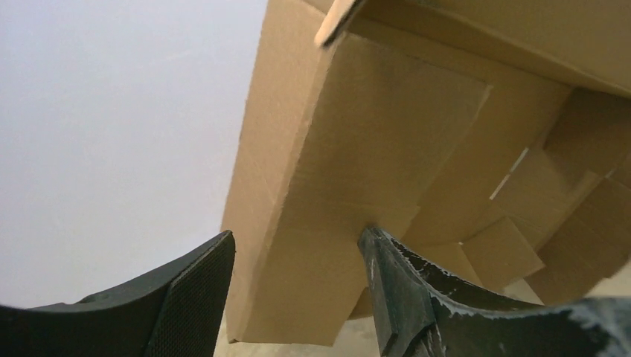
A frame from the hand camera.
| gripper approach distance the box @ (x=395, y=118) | 1.5 centimetres |
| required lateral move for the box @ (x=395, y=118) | right |
